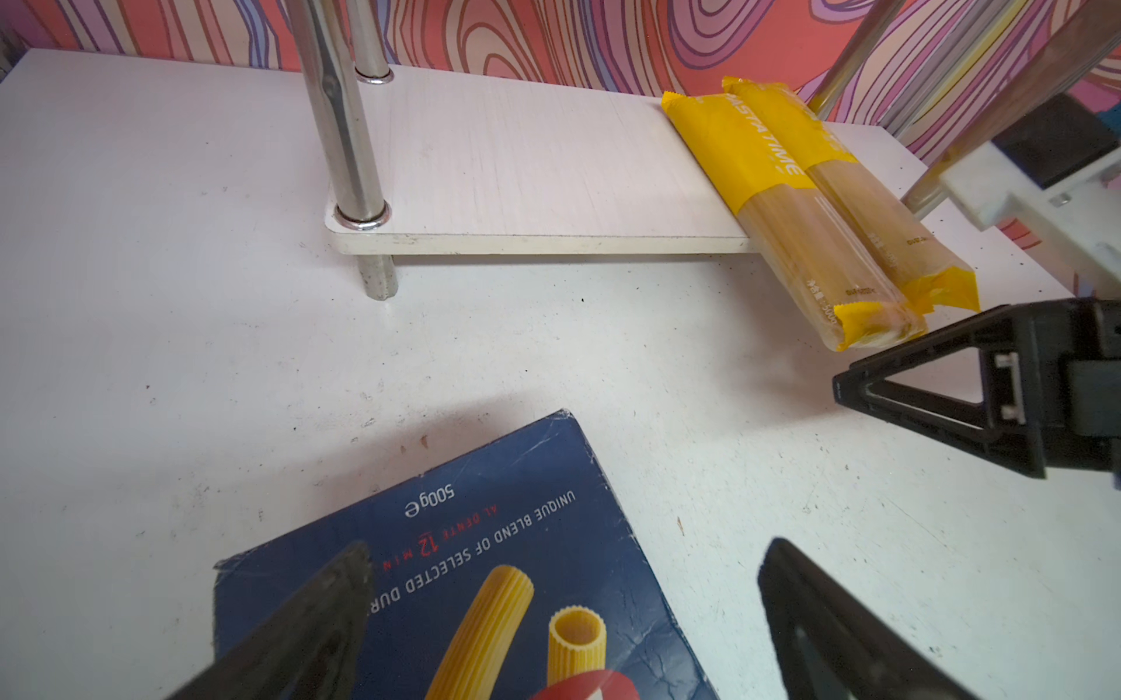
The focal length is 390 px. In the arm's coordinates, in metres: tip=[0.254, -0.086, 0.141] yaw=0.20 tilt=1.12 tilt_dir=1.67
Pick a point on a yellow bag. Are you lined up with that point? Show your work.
Yellow bag: at (858, 312)
Where the gripper would land if lowered straight down: (524, 601)
Error right in the image ≈ 0.197 m
Error up in the image ≈ 0.144 m
Image right, in the arm's axes = (cos(yaw), sin(yaw)) = (cos(0.20), sin(0.20)) = (0.980, 0.199)
Image up, in the arm's axes = (-sin(yaw), cos(yaw)) = (-0.199, 0.980)
Move = error right · image right + error up · image up = 0.197 · (0.980, 0.199) + 0.144 · (-0.199, 0.980) = (0.164, 0.180) m
Target = tip + move = (0.254, -0.086) + (0.164, 0.180) = (0.418, 0.094) m
Length of the move = √(0.164² + 0.180²) = 0.244 m
Lined up (within 0.02 m)? 0.244 ≥ 0.02, so no
